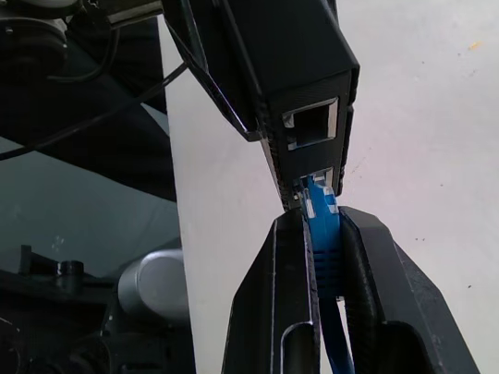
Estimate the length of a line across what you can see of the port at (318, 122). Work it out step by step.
Actual size ≈ 1.2 cm
Opposite edges: (287, 131), (337, 117)
Size in the image = √((337 - 287)² + (131 - 117)²) = 52 px
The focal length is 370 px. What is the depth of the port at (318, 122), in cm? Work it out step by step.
Depth = focal length × actual size / size in the image = 370 × 1.2 / 52 = 8.5 cm
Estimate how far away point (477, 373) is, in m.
0.06
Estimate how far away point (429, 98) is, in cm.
23.9
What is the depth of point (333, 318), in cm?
8.0
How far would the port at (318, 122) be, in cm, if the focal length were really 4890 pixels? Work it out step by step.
Depth = focal length × actual size / size in the image = 4890 × 1.2 / 52 = 112.8 cm
